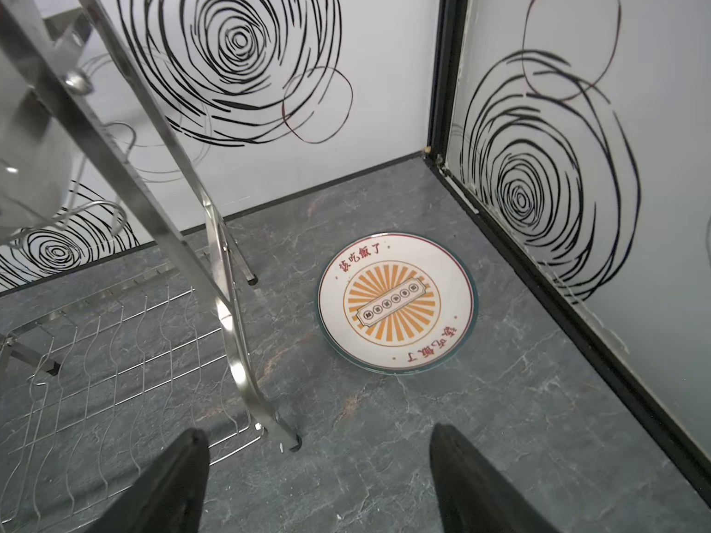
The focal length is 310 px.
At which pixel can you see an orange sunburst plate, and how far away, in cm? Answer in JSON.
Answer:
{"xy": [397, 301], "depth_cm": 41.4}

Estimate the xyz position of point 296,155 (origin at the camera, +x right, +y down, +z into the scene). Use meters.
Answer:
(-0.113, -0.193, 0.563)

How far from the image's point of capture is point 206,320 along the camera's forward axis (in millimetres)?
430

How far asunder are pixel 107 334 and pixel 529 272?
632mm

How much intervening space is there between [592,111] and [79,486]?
26.41 inches

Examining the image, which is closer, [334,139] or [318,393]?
[318,393]

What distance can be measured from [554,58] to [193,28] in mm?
446

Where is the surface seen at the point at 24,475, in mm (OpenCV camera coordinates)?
(-398, 236, 323)

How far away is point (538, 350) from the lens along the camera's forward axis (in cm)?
36.8

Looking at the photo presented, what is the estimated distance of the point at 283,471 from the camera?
31.3 cm

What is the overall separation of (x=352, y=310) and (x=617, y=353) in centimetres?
30.3

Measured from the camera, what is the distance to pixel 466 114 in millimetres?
546

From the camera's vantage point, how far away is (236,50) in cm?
42.6

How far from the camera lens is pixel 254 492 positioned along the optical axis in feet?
0.995

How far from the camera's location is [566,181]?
0.398m

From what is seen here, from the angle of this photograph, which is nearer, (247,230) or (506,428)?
(506,428)

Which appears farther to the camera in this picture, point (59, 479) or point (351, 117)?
point (351, 117)

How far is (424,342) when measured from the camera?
37.6cm
